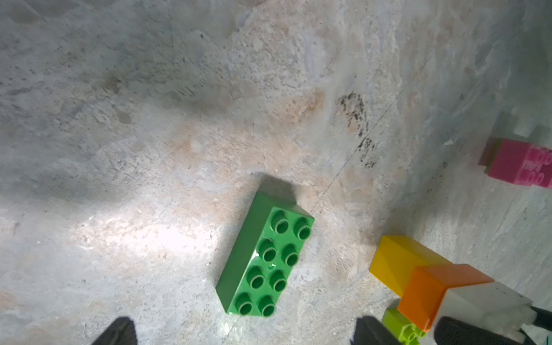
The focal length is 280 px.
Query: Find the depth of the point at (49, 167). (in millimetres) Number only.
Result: 106
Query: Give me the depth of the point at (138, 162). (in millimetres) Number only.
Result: 123
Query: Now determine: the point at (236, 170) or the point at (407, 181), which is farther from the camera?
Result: point at (407, 181)
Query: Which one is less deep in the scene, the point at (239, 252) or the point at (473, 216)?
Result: point at (239, 252)
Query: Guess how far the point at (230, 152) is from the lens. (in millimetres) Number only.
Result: 145
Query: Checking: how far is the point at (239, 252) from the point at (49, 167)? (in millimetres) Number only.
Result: 100
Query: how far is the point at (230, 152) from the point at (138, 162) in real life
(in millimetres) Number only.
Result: 46
